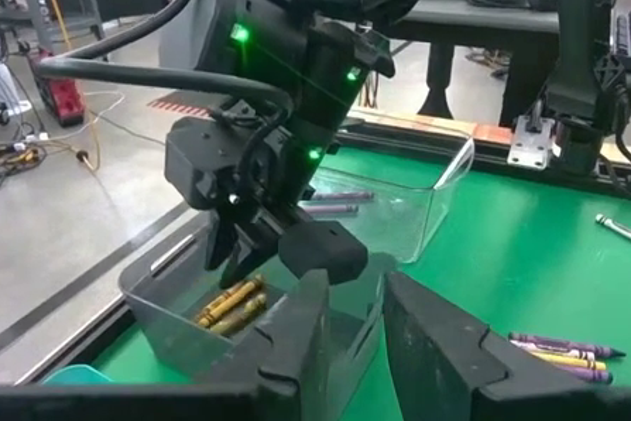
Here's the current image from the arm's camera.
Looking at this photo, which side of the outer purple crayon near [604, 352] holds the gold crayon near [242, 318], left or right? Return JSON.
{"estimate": "left"}
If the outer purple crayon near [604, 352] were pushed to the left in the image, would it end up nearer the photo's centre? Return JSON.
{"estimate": "yes"}
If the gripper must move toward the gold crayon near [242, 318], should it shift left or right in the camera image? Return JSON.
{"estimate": "left"}
